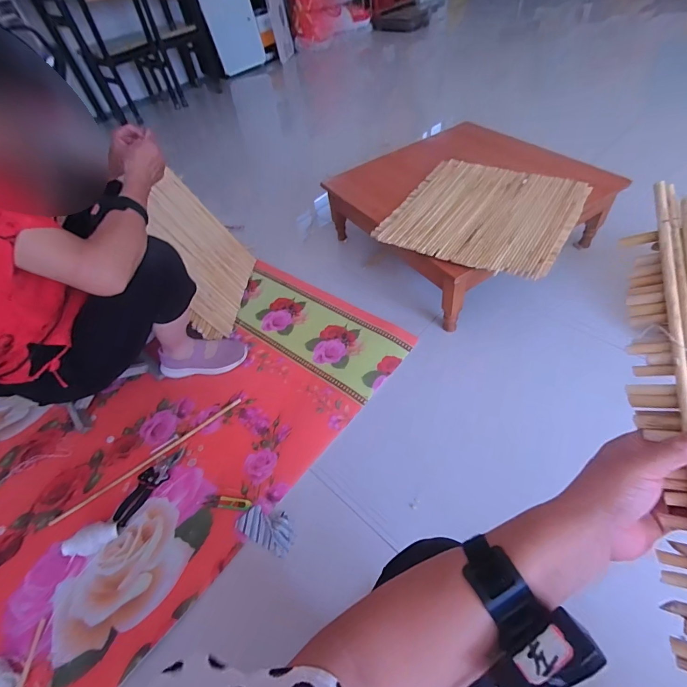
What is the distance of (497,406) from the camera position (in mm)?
898

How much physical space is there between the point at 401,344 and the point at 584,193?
670mm

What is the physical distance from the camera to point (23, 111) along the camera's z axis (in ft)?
3.189

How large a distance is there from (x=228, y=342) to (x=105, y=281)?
0.527 meters

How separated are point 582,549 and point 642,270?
25.0 cm

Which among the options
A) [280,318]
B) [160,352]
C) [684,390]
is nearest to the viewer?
[684,390]

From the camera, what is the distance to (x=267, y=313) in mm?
1280

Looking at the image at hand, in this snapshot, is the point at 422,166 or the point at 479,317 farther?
the point at 422,166

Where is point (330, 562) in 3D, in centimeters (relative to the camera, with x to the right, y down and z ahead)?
(-2.7, 46.7, 76.3)

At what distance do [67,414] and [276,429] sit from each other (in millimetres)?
626

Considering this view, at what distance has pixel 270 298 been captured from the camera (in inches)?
51.78

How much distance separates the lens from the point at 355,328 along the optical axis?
116.1cm

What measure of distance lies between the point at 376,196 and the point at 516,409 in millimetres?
824

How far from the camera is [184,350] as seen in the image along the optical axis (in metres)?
1.085

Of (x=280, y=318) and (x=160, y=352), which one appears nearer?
(x=160, y=352)

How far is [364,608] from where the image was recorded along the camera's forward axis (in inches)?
11.53

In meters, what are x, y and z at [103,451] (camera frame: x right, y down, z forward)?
(-0.657, 0.298, 1.015)

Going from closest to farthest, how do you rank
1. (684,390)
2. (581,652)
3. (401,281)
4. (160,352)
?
(581,652) < (684,390) < (160,352) < (401,281)

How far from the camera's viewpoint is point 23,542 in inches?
33.86

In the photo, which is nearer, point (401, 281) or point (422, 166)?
point (422, 166)

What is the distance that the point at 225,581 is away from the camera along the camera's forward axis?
0.752 meters

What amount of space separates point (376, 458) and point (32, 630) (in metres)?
0.775

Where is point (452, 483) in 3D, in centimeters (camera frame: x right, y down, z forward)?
(24.7, 31.8, 80.9)
